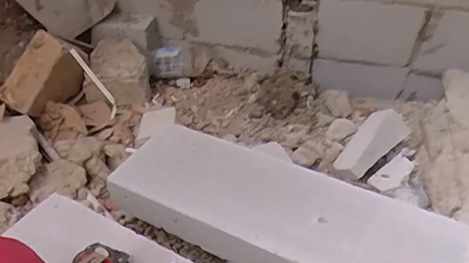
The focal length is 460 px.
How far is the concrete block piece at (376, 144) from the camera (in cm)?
105.7
